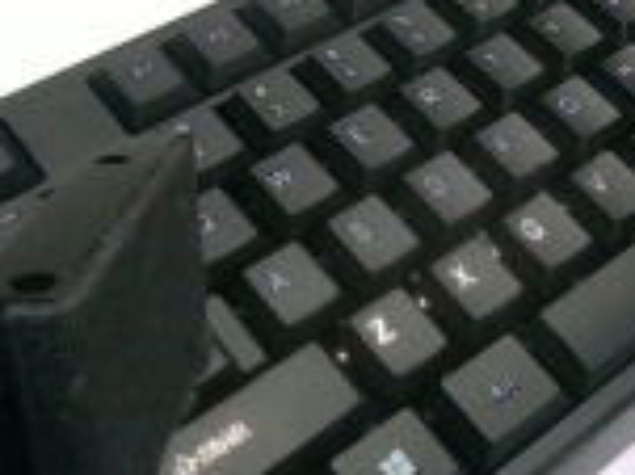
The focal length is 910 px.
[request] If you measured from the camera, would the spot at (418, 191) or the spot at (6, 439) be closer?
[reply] the spot at (6, 439)
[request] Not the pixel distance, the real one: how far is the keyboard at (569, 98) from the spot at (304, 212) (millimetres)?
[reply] 64 millimetres
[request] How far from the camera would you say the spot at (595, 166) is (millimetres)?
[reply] 184 millimetres
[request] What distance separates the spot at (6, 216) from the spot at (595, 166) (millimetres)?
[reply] 115 millimetres
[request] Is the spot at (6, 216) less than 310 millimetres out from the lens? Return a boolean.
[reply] true
